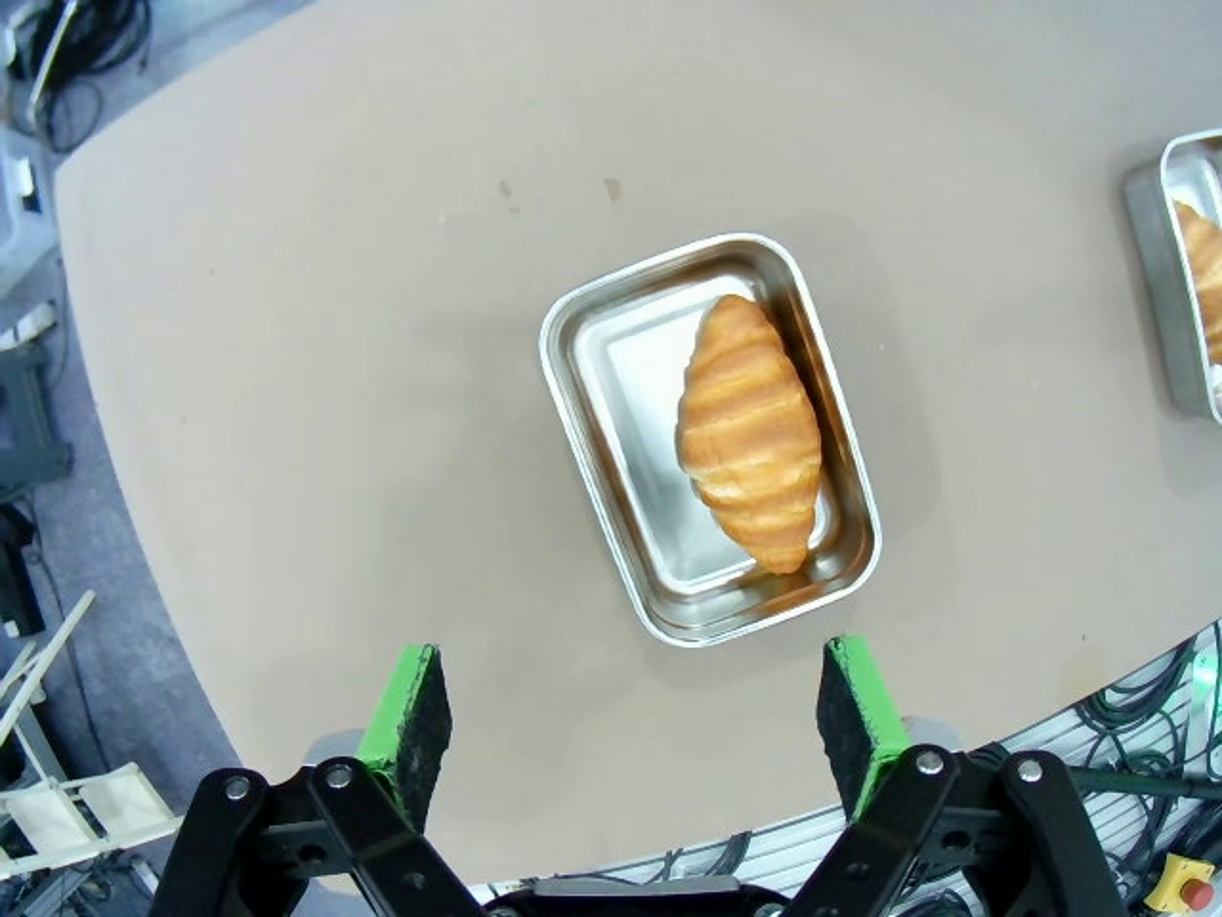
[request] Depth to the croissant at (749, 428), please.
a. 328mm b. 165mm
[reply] a. 328mm
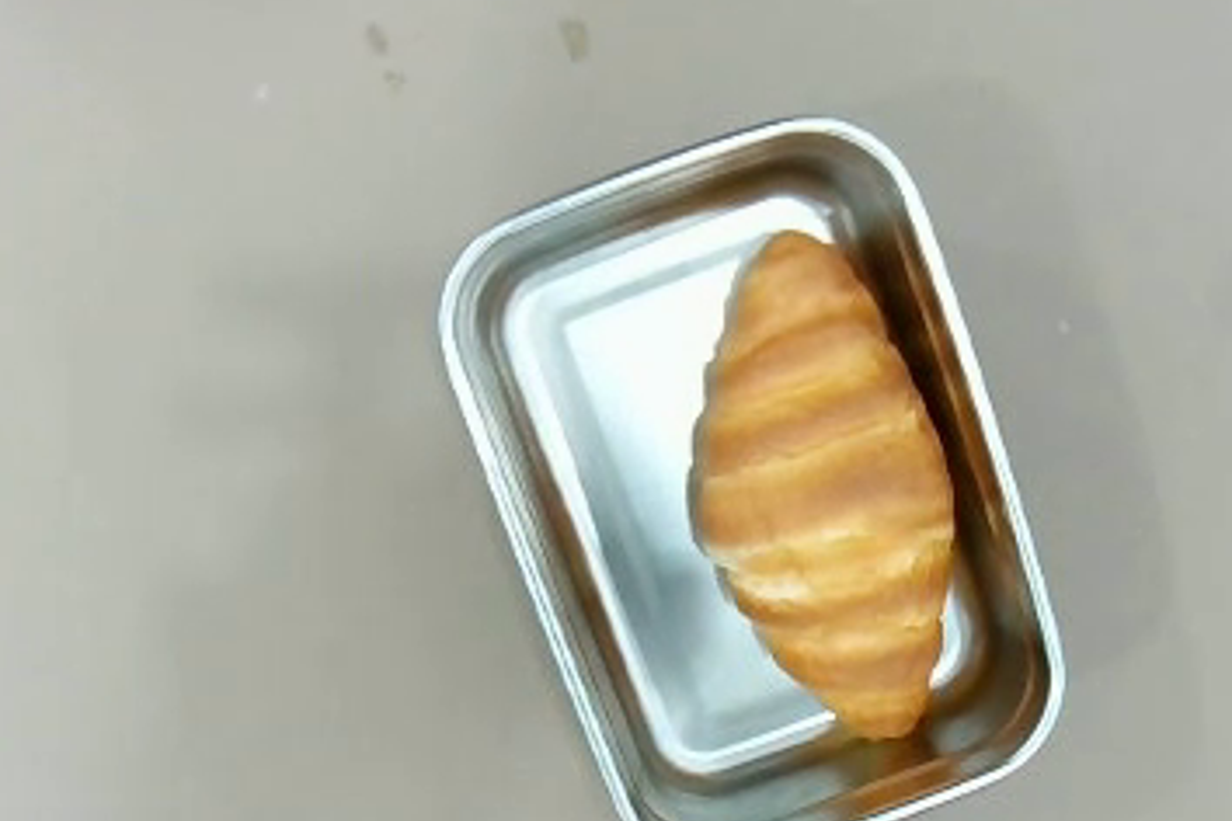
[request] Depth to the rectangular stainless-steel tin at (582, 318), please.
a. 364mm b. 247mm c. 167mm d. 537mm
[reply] a. 364mm
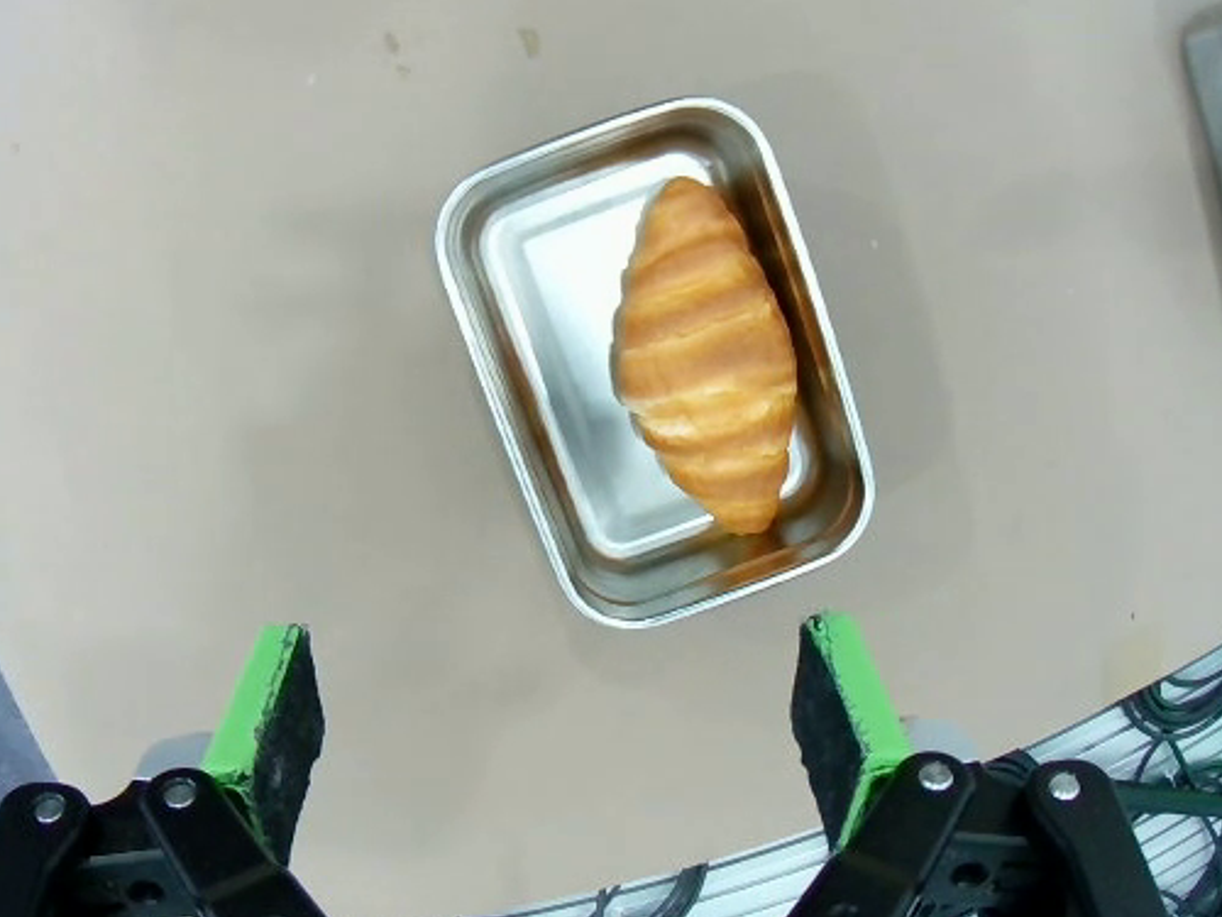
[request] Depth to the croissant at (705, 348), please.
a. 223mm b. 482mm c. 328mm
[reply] c. 328mm
